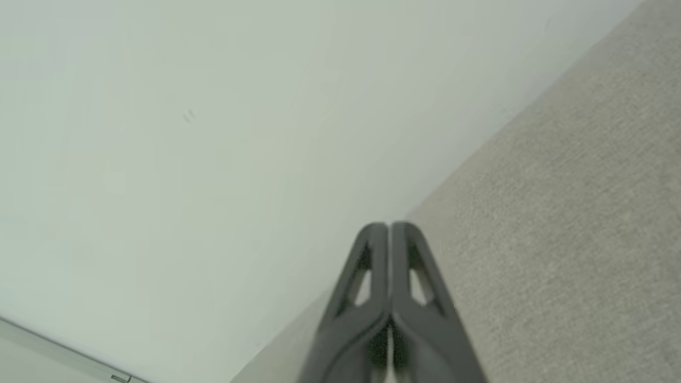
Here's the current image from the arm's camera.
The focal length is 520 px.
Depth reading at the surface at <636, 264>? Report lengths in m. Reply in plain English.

Maybe 0.23 meters.

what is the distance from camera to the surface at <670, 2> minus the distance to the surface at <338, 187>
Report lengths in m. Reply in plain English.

Just about -0.39 meters.

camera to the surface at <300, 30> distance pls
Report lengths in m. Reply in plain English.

It's about 0.62 meters away.

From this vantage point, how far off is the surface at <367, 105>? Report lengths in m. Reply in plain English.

The camera is 0.66 meters from the surface at <367, 105>.

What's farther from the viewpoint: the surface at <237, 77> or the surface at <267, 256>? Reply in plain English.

The surface at <267, 256> is further.

